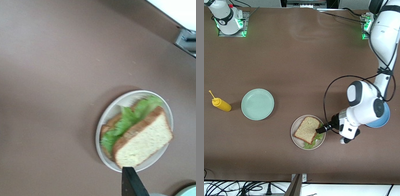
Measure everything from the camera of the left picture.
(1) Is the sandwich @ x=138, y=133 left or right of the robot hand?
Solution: right
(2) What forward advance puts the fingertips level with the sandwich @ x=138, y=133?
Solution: 29.2 centimeters
